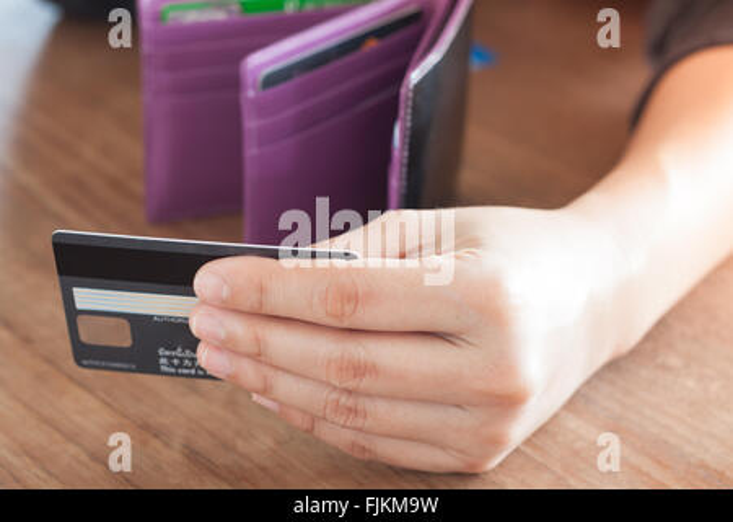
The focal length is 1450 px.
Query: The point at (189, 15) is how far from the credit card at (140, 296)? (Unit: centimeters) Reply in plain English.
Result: They're about 13.8 cm apart.
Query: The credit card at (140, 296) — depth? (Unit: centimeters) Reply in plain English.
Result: 40.7 cm or so.
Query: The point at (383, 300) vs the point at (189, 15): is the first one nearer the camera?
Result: Yes.
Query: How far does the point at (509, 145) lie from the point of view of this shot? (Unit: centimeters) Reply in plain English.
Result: Around 58.2 cm.
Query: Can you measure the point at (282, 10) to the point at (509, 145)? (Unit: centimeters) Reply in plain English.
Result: It comes to 11.4 cm.
